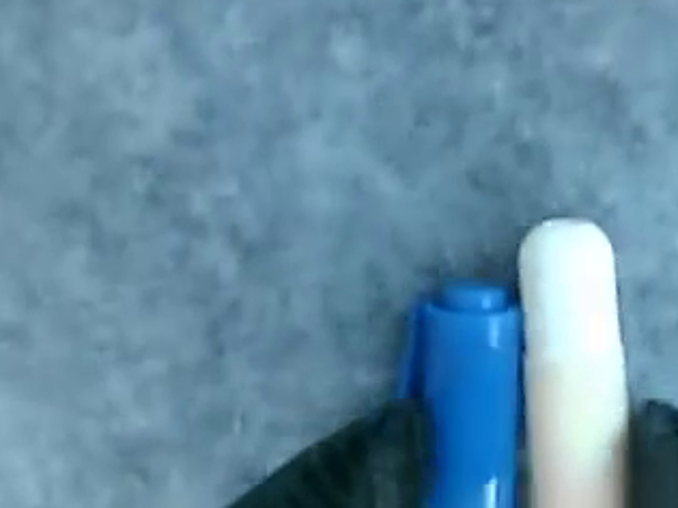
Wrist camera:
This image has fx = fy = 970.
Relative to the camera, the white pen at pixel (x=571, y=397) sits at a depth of 111 millimeters.
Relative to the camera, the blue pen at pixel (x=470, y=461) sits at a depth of 112 millimeters.
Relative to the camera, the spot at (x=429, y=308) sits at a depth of 115 millimeters.
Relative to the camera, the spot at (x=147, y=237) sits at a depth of 122 millimeters.
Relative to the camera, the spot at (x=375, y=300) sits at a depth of 120 millimeters.
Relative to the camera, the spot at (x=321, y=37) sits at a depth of 114 millimeters.
